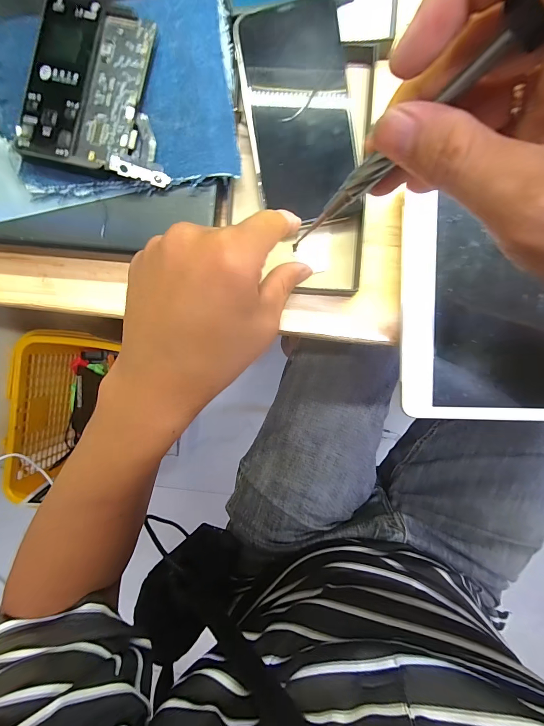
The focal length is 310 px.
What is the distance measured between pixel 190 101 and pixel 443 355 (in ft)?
0.80

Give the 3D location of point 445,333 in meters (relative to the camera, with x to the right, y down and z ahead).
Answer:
(0.119, -0.020, 0.215)

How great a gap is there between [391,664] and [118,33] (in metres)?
0.44

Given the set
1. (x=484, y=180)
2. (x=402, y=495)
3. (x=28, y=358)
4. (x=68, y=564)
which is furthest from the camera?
(x=28, y=358)

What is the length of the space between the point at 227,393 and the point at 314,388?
1.796 ft

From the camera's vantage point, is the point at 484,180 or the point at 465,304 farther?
the point at 465,304

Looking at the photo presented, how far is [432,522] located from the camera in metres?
0.39

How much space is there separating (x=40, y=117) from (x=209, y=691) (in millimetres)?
380

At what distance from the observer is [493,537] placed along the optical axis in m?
0.38

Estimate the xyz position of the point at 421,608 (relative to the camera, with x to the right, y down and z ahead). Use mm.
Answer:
(129, 213, 273)

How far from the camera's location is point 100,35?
7.62 inches

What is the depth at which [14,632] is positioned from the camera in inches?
7.89

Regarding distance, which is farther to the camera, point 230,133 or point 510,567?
point 510,567

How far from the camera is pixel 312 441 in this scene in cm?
34.9

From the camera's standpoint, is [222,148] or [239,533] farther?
[239,533]

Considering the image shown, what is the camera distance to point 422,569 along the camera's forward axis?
1.013 feet

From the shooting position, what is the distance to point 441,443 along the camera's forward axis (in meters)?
0.44

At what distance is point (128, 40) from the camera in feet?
0.64

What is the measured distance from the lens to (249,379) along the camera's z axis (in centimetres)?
88.7

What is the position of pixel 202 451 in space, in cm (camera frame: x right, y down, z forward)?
(-18.7, 23.5, 82.0)

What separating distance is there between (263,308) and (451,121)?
4.07 inches

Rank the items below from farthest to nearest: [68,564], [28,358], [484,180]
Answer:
1. [28,358]
2. [68,564]
3. [484,180]
